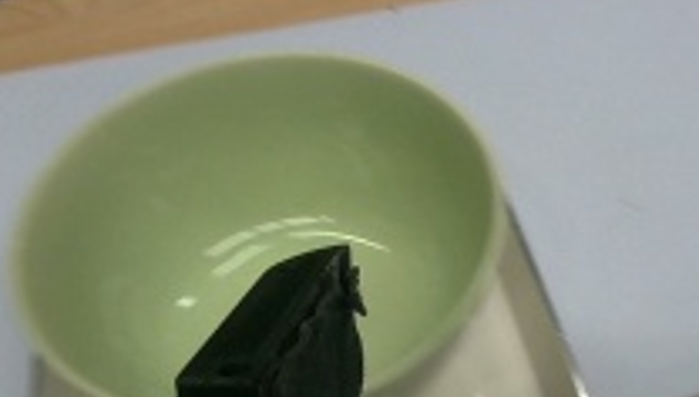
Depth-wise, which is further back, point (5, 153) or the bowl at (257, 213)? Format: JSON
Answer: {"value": "point (5, 153)"}
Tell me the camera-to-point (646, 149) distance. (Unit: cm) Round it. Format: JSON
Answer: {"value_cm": 28}
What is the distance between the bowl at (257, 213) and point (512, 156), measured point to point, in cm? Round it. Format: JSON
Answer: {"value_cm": 10}
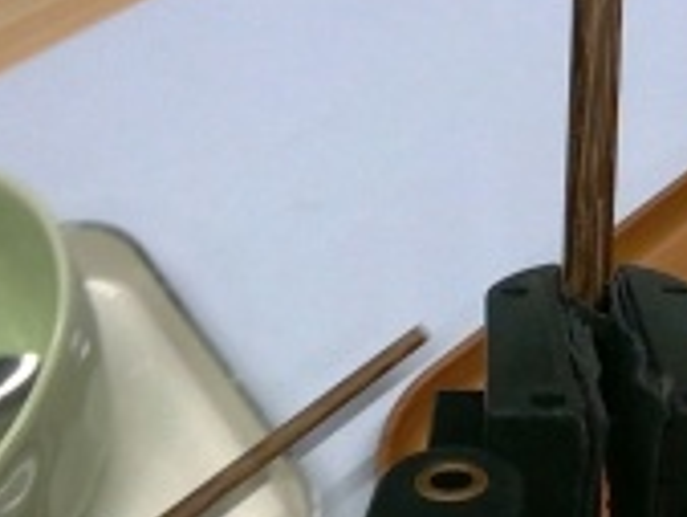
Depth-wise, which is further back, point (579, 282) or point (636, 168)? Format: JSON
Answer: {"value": "point (636, 168)"}
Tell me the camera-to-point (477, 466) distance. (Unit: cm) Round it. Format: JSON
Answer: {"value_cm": 7}
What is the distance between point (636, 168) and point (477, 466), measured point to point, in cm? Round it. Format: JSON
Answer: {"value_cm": 22}
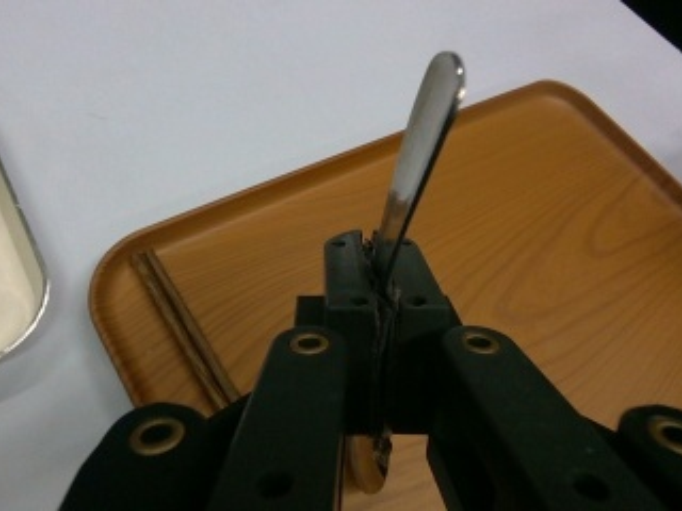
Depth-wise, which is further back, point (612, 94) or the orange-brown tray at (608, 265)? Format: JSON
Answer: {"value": "point (612, 94)"}
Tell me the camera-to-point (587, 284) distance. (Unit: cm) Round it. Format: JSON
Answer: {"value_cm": 28}
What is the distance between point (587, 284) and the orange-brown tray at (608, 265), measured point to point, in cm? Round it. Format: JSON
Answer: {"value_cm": 3}
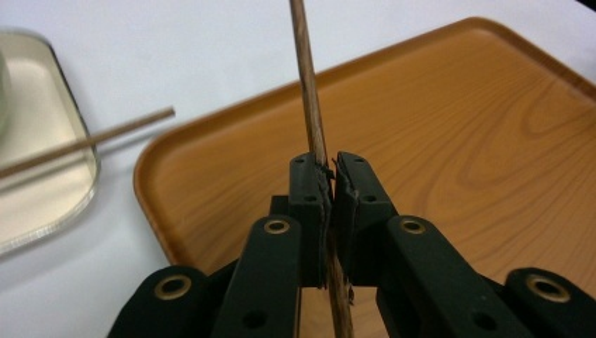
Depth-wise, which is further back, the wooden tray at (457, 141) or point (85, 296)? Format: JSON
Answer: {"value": "wooden tray at (457, 141)"}
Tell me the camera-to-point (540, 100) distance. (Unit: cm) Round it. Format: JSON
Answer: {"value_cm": 27}
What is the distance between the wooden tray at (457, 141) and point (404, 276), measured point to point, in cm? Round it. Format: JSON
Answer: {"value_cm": 19}
